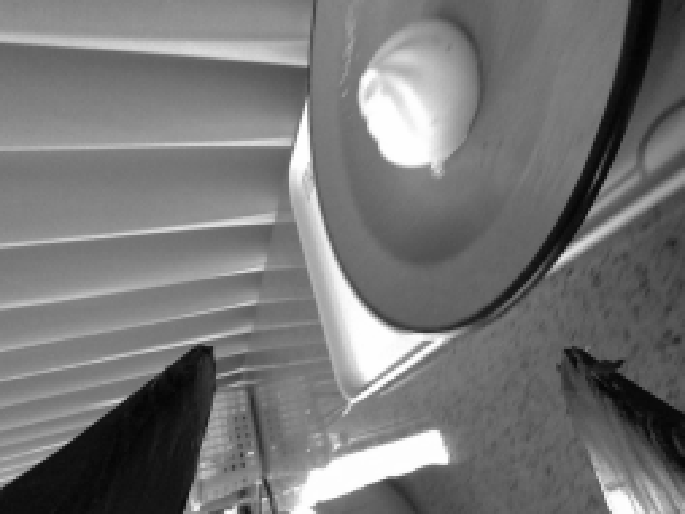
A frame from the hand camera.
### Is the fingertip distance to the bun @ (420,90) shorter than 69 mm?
No

